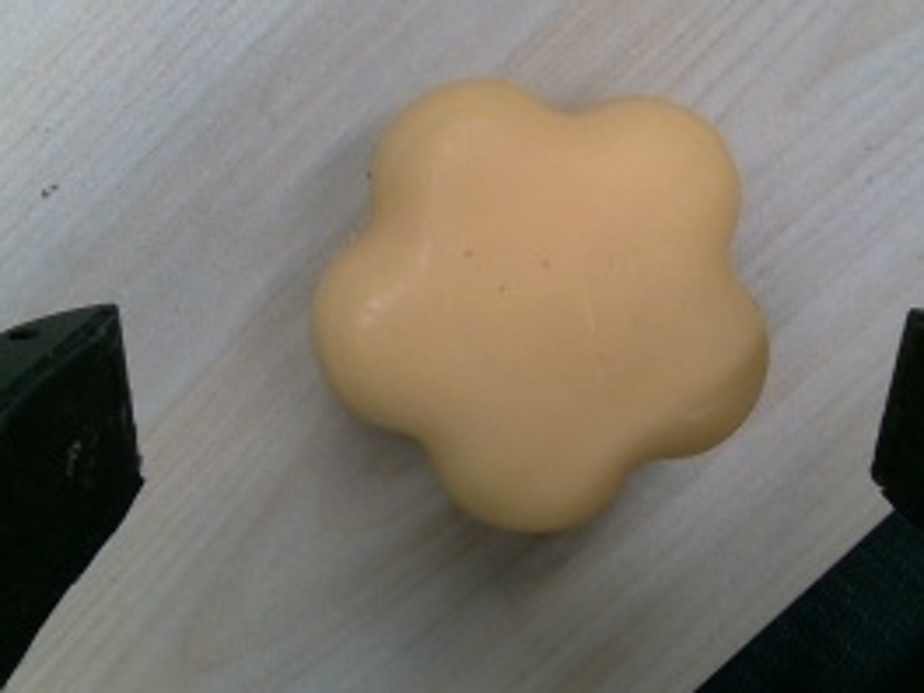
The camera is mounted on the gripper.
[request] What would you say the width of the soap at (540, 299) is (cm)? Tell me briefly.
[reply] To fit around the soap at (540, 299), the fingers should spread 6.1 cm.
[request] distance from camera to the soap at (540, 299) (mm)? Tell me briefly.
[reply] From where the picture was taken, the soap at (540, 299) is about 99 mm away.
